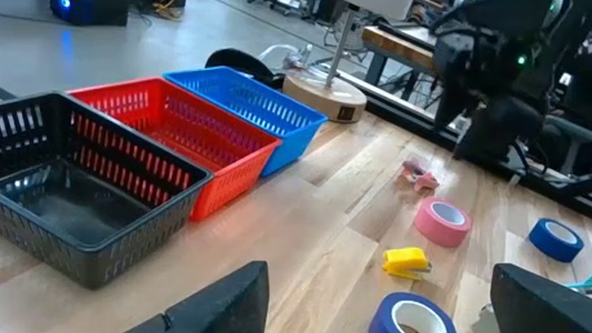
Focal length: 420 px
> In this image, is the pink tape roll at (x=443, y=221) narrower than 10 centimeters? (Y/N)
Y
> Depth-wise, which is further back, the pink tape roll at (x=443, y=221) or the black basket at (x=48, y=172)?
The pink tape roll.
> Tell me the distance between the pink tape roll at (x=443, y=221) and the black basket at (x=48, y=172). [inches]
~14.6 inches
